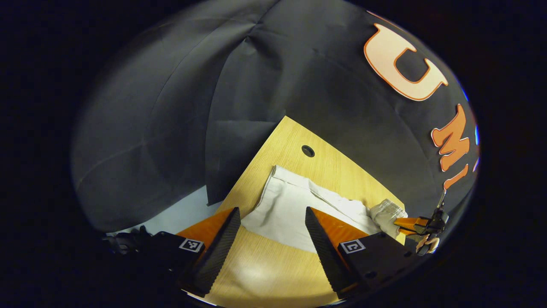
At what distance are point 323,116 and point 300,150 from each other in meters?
0.161

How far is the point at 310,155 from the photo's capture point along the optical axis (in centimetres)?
49.7

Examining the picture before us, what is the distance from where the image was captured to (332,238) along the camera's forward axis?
84 millimetres

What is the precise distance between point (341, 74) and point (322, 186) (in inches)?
15.96

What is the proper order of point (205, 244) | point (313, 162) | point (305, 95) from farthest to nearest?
point (313, 162), point (305, 95), point (205, 244)

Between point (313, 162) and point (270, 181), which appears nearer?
point (270, 181)

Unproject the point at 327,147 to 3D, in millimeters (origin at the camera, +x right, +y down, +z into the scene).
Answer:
(231, -46, 549)

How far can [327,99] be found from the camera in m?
0.374

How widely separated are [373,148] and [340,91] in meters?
0.272

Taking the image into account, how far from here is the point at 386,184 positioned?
494 mm

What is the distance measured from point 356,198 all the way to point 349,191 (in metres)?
0.052

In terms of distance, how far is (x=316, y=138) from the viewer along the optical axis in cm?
55.4

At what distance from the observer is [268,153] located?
42.1 cm

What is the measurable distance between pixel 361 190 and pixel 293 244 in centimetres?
43.1

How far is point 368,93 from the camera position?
11.50 inches

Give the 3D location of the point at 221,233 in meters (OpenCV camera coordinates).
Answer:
(-0.043, 0.072, 0.091)

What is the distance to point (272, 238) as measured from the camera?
25.1cm

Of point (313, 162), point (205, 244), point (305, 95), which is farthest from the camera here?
point (313, 162)

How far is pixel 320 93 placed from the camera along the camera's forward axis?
0.368m

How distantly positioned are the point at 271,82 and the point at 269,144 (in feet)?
0.788

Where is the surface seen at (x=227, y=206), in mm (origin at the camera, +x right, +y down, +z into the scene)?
(-98, 119, 264)

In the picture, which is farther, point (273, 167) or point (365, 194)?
point (365, 194)
